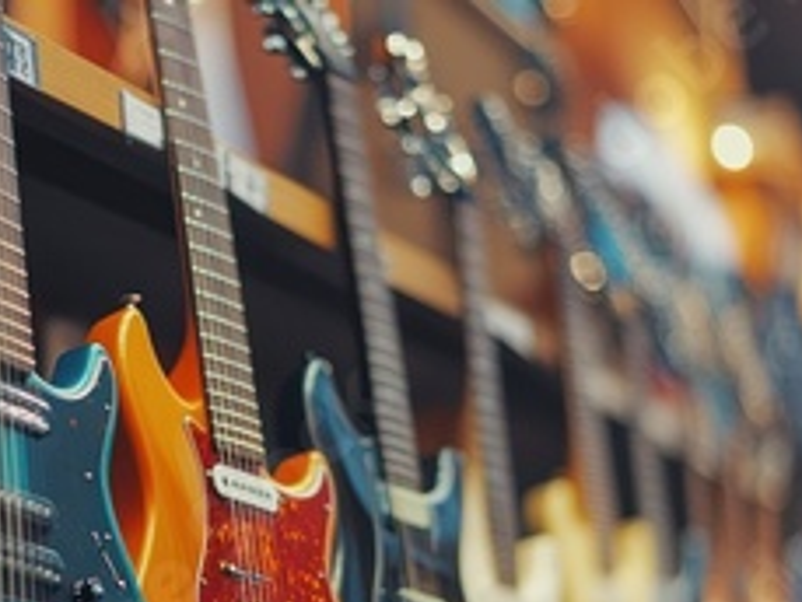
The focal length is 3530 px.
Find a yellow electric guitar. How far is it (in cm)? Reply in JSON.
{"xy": [600, 558], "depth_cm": 406.5}
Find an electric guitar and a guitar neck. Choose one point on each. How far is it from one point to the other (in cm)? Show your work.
Electric guitar: at (502, 554), depth ≈ 359.0 cm
Guitar neck: at (372, 285), depth ≈ 340.5 cm
Gap in the image plane ≈ 29.8 cm
Depth gap = 359.0 - 340.5 = 18.5 cm
Total distance = √(gap in the image plane² + depth gap²) = √(29.8² + 18.5²) = 35.1 cm
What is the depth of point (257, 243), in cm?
327.0
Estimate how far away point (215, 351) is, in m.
2.868
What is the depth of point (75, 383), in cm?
260.4
